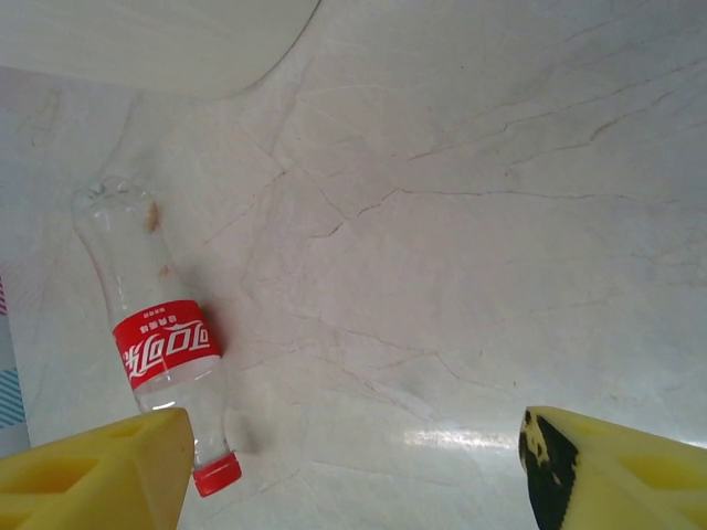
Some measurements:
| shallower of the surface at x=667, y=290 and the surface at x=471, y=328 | the surface at x=667, y=290 |
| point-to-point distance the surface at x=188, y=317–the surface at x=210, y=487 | 4.5 in |
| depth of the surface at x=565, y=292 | 7.1 in |
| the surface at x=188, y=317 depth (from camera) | 12.1 in |
